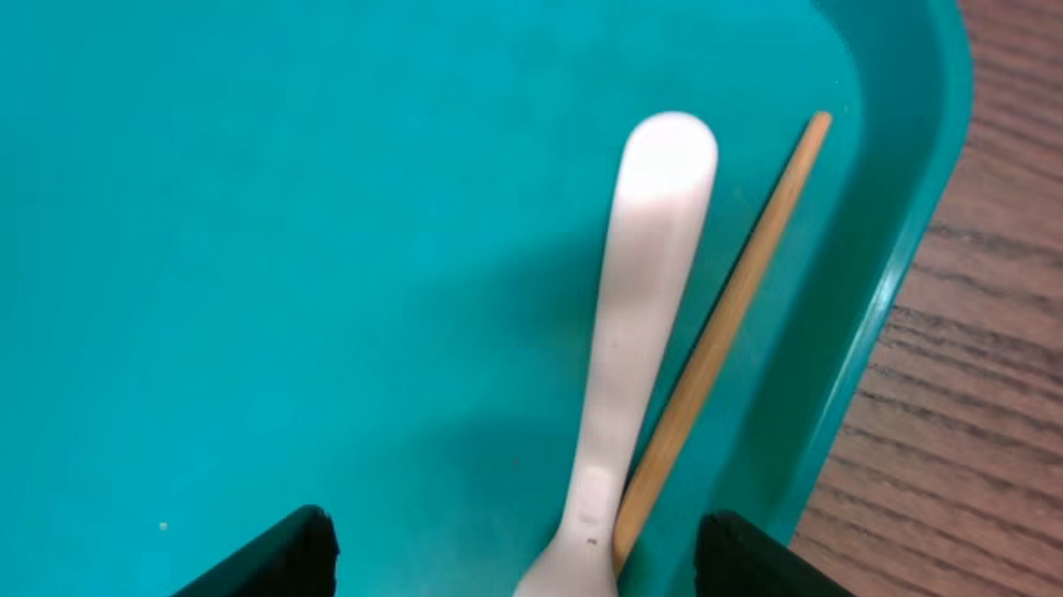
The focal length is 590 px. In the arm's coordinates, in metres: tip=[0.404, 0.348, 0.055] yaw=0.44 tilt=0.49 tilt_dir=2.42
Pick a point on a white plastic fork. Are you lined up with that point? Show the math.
White plastic fork: pixel (619, 363)
Spot straight below the gripper: (560, 465)
Offset right in the picture: about 0.015 m
Offset up in the picture: about 0.027 m
Picture right, in the arm's axes = (cos(yaw), sin(yaw)) = (cos(0.44), sin(0.44)) = (0.905, 0.426)
Picture up, in the arm's axes = (-sin(yaw), cos(yaw)) = (-0.426, 0.905)
Move = offset right * picture right + offset up * picture up = 0.015 * (0.905, 0.426) + 0.027 * (-0.426, 0.905) = (0.002, 0.031) m
Goal = tip + move = (0.404, 0.348) + (0.002, 0.031) = (0.406, 0.379) m
Distance to move = sqrt(0.002^2 + 0.031^2) = 0.031 m
Lined up (within 0.02 m)? 0.031 >= 0.02, so no
